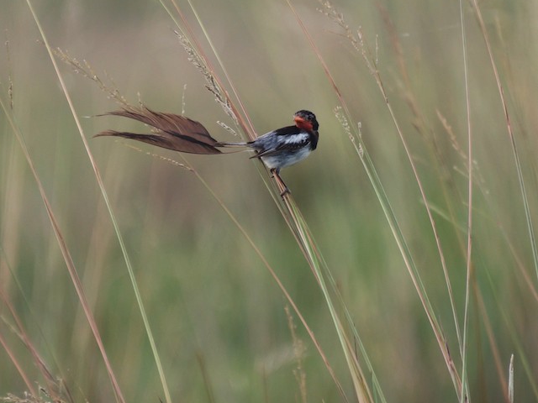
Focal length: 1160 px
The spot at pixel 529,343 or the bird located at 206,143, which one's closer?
the bird located at 206,143
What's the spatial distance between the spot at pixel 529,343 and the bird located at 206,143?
2.8 ft
